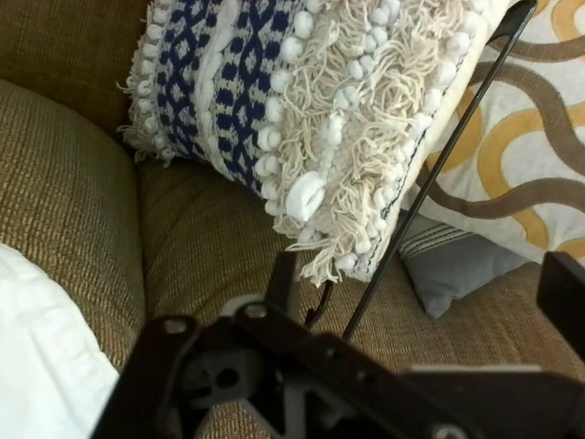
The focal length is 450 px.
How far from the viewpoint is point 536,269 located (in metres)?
0.62

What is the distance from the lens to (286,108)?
1.014ft

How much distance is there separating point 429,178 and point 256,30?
7.04 inches

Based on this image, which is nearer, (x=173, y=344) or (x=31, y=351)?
(x=173, y=344)

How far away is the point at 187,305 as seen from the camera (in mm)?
429

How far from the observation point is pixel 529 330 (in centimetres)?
55.2

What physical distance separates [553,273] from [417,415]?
0.322 ft

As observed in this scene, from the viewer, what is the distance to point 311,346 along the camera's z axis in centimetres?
9.3

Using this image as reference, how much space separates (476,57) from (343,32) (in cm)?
10.4

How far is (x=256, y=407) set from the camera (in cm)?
11.3

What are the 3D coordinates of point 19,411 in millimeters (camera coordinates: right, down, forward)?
(-140, 99, 245)

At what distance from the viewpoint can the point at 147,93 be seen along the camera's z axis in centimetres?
51.6

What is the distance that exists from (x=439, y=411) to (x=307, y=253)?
0.869 feet

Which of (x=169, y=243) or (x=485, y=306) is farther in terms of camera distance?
(x=485, y=306)

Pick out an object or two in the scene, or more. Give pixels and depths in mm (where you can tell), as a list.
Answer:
- fringed pillow (354, 122): 287 mm
- wire (437, 171)

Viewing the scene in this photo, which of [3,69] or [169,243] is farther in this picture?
[3,69]

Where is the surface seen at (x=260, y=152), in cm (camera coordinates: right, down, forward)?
(-2.4, -5.2, 35.1)

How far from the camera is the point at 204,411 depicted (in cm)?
11.4
